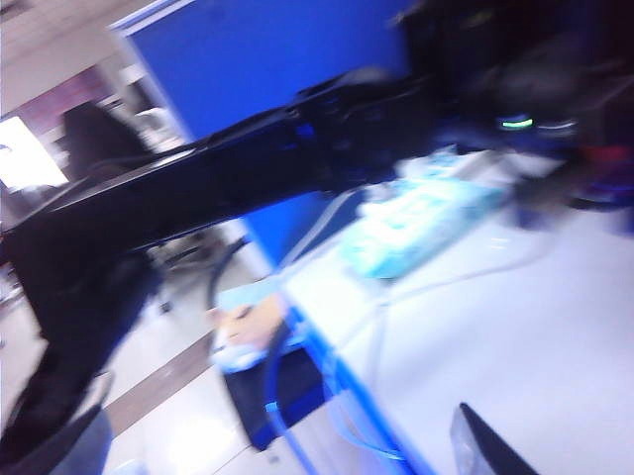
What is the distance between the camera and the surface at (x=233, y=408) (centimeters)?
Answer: 104.5 cm
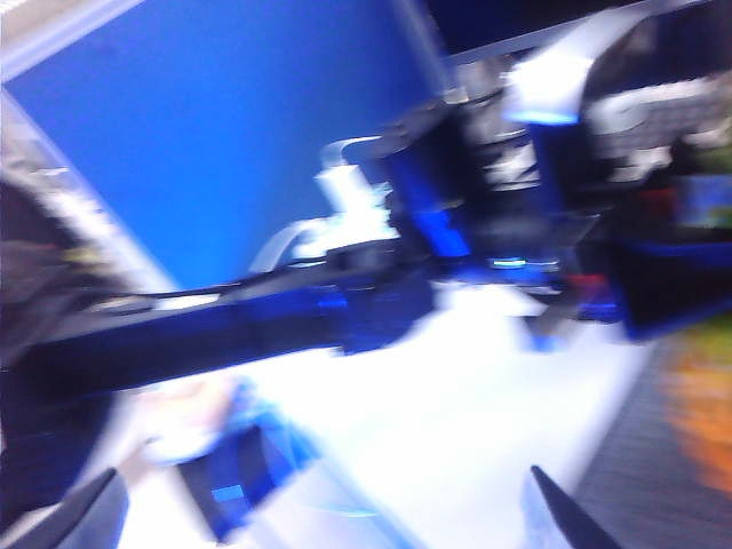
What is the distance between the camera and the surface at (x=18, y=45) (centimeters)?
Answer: 62.0 cm
